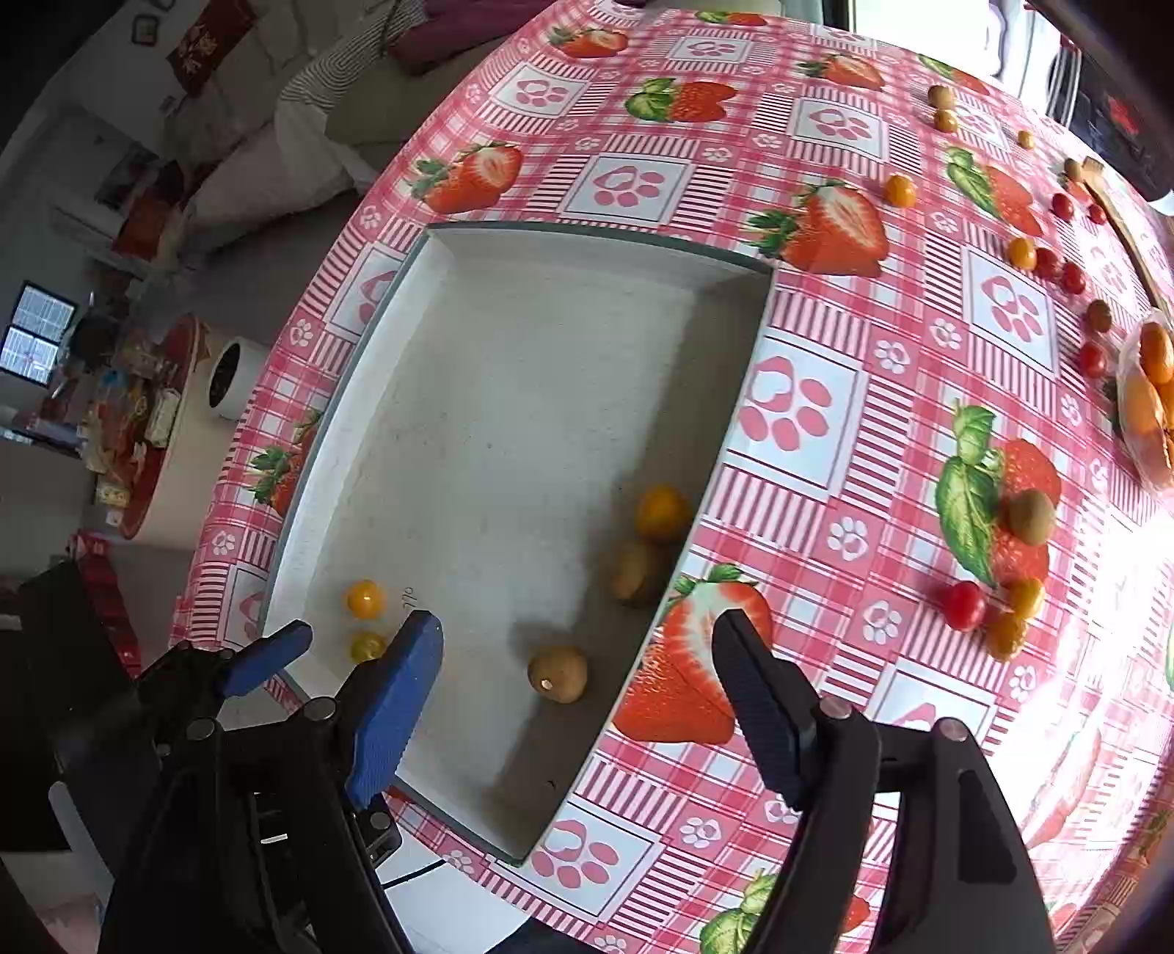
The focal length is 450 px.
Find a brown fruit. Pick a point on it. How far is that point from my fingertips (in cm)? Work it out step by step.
Where the fingertips would meet: at (579, 625), depth ~ 12.9 cm
Brown fruit: at (558, 674), depth ~ 17.6 cm
Forward = object depth - fingertip depth = 17.6 - 12.9 = 4.7 cm
Right of the fingertips ~ -0.8 cm
Down from the fingertips ~ 3.5 cm
Total distance = sqrt(forward**2 + right**2 + down**2) = sqrt(4.7**2 + (-0.8)**2 + 3.5**2) = 5.9 cm
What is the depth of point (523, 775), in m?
0.19
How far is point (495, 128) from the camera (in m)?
0.27
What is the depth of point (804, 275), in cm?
19.2
